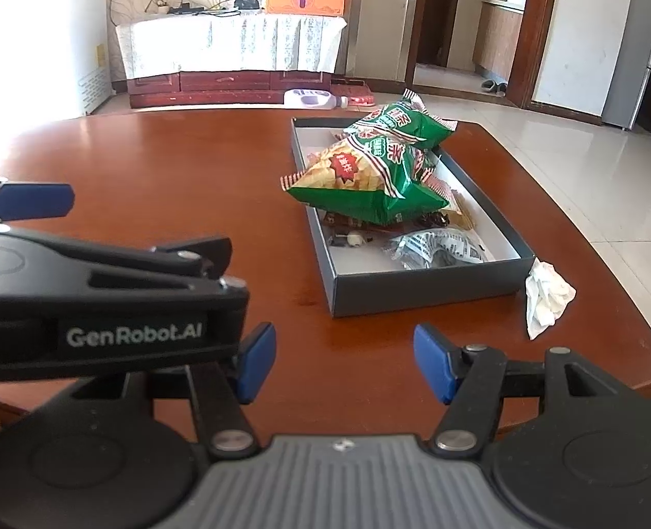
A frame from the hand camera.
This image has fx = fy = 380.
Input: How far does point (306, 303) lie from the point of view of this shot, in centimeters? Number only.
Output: 27.1
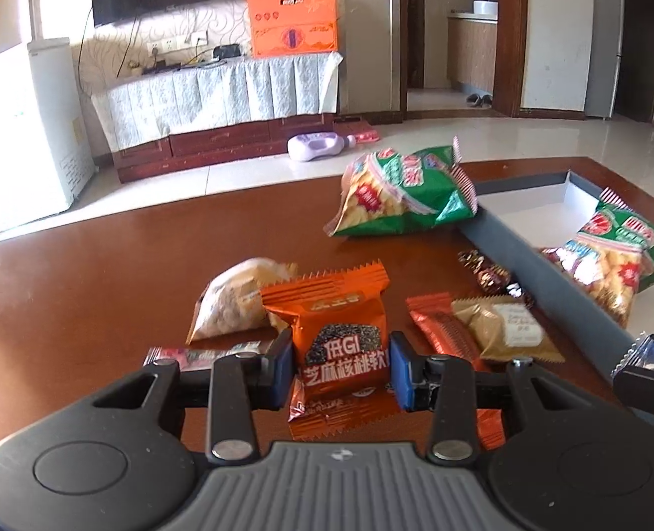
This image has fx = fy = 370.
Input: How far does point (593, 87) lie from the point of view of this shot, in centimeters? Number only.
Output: 243.4
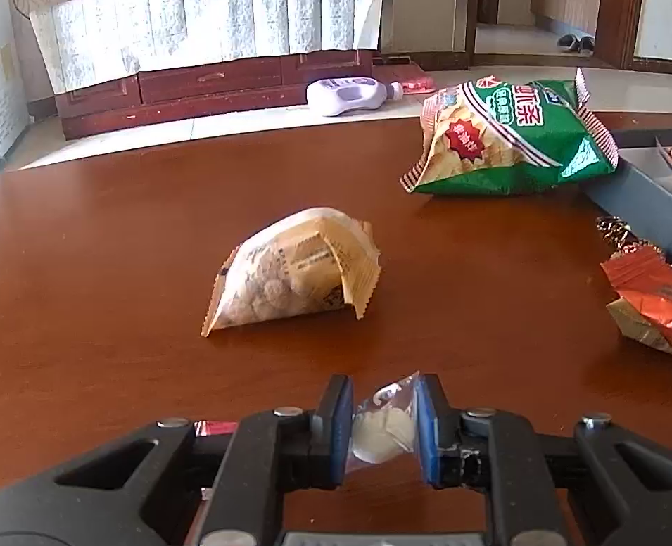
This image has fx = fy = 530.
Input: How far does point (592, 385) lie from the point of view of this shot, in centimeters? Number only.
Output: 20.6
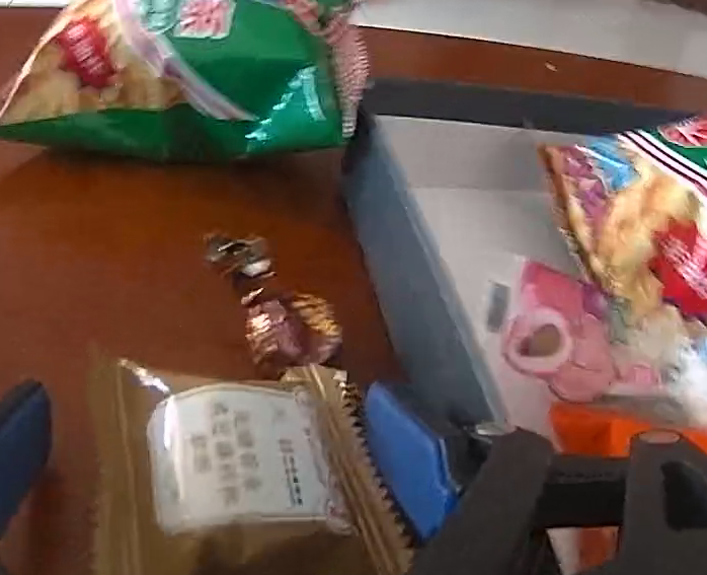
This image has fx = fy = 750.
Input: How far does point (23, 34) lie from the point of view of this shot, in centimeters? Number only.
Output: 33.1
